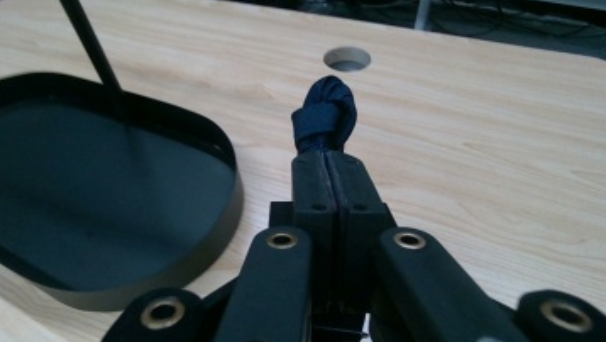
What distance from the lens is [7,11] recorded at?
0.512 meters

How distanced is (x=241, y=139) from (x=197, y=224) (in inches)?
3.48

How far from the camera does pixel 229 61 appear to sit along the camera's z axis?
1.288 feet

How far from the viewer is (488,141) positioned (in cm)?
29.6

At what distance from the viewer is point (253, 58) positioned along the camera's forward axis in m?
0.394

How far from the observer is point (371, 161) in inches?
11.23

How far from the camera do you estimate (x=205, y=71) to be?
15.00 inches

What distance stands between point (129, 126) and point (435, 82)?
284mm

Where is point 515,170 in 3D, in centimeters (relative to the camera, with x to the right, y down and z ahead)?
(15.7, -0.1, 27.5)

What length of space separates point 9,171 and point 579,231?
42.1 cm

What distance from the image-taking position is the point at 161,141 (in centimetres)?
30.5

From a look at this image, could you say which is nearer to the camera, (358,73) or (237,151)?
(237,151)

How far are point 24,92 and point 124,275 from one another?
0.244 meters

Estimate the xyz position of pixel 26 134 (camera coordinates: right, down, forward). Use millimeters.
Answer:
(-248, -33, 321)

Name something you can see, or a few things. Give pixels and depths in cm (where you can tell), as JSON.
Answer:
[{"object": "small dark-blue cloth knot", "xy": [324, 117], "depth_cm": 13.3}, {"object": "tray", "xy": [219, 212]}]

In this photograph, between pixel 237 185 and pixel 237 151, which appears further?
pixel 237 151

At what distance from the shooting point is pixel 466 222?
24.6 cm

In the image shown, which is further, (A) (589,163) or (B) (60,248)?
(A) (589,163)
